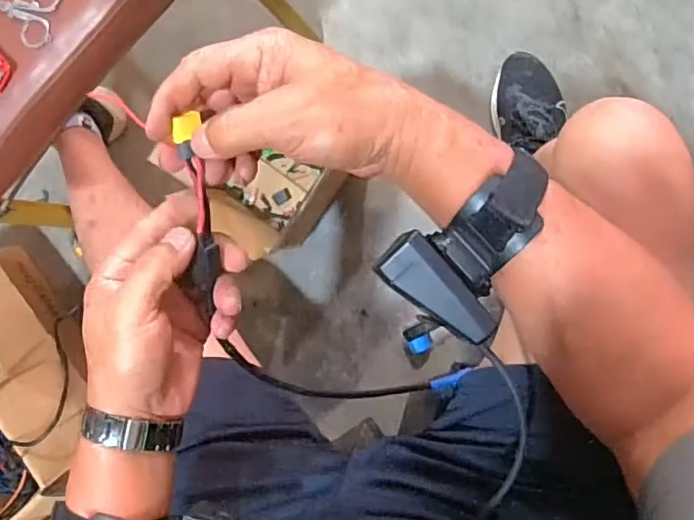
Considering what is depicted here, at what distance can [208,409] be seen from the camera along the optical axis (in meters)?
0.544

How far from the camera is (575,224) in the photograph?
0.288 meters

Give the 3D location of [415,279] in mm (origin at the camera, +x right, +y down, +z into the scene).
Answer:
(36, 10, 318)

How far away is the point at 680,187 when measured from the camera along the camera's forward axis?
1.065 ft

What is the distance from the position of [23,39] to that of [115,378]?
312mm

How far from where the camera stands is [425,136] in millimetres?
294

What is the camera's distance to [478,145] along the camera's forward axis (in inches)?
11.53

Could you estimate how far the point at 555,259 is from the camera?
0.288 meters

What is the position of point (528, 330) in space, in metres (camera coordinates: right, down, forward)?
(0.100, 0.035, 0.316)

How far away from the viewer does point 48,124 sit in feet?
1.527

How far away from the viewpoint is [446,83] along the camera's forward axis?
31.66 inches

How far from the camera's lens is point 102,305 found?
0.313 m

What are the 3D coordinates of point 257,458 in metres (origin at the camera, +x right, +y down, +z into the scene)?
(-0.077, 0.176, 0.510)
